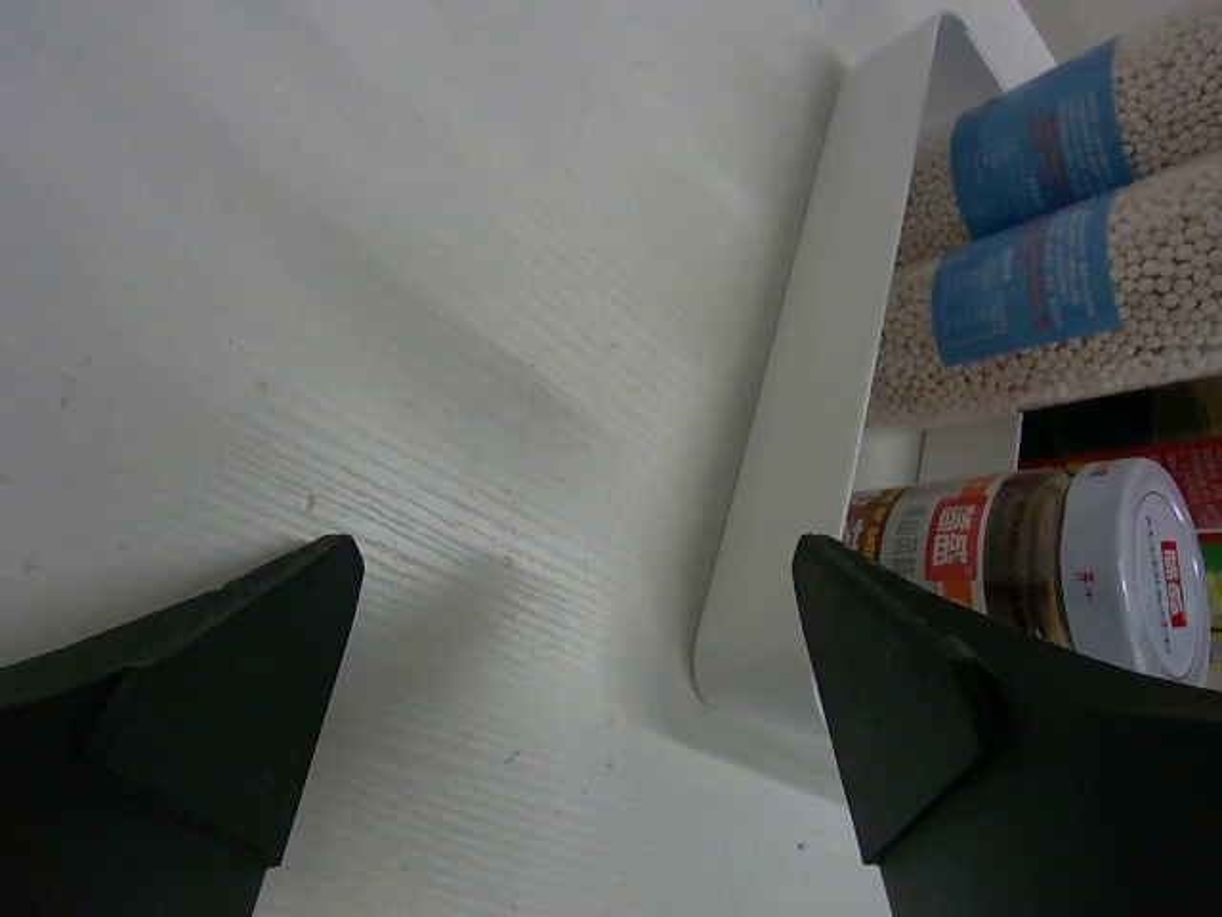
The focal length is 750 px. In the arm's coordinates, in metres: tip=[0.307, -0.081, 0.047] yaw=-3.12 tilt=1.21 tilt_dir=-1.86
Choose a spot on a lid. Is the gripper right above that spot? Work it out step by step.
Lid: at (1135, 587)
Where the gripper would land: (482, 564)
Gap right in the image ~ 0.109 m
Gap up in the image ~ -0.006 m
Image right, in the arm's axes = (cos(yaw), sin(yaw)) = (cos(-3.12), sin(-3.12)) = (-1.000, -0.022)
Image up, in the arm's axes = (-sin(yaw), cos(yaw)) = (0.022, -1.000)
Move = gap right * image right + gap up * image up = 0.109 * (-1.000, -0.022) + (-0.006) * (0.022, -1.000) = (-0.109, 0.004) m
New position = tip + move = (0.307, -0.081) + (-0.109, 0.004) = (0.198, -0.077) m
Length of the move = sqrt((-0.109)**2 + 0.004**2) = 0.109 m
Lined up (within 0.02 m)? 0.109 >= 0.02, so no
